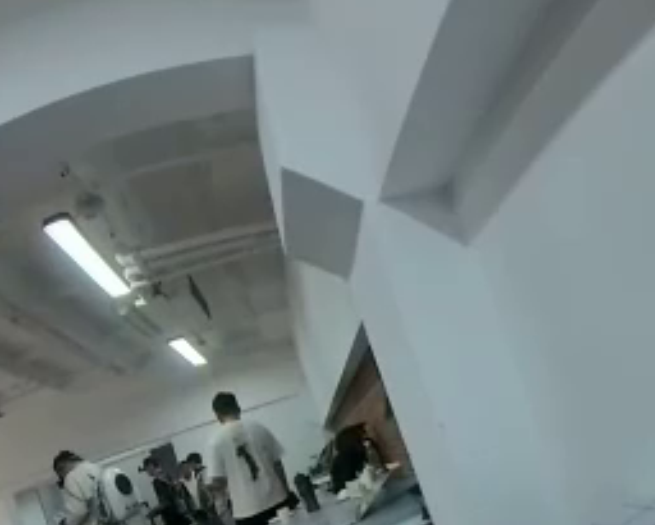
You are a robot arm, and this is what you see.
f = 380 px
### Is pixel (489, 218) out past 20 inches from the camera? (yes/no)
yes

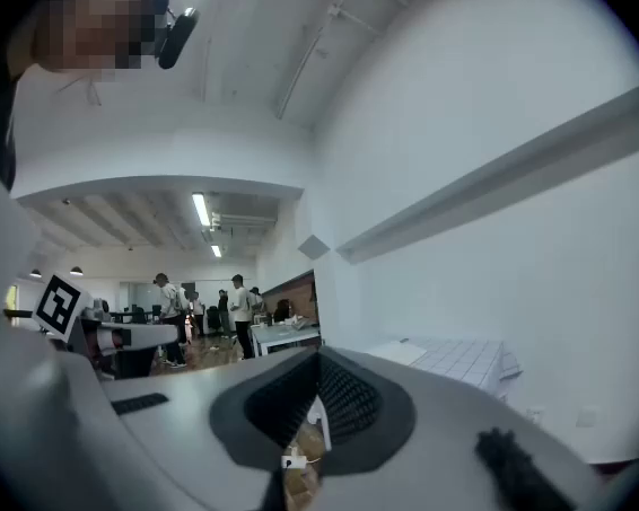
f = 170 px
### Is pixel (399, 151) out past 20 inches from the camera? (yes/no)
yes

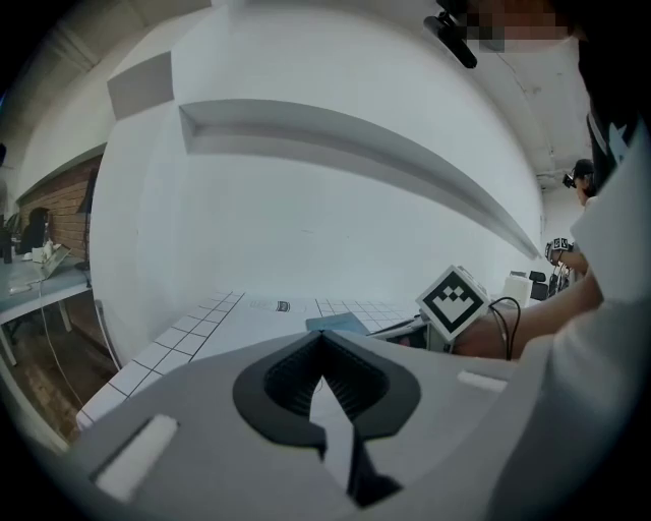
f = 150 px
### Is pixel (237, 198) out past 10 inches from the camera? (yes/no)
yes

